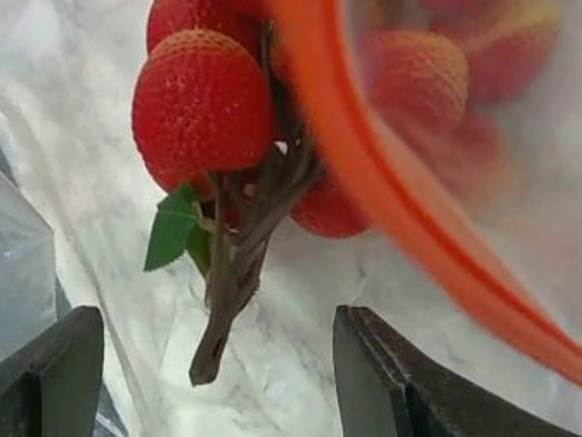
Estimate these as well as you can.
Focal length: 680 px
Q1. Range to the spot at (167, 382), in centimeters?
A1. about 30.3 cm

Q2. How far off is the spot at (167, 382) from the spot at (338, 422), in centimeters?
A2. about 9.1 cm

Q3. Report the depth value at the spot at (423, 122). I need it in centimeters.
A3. about 21.3 cm

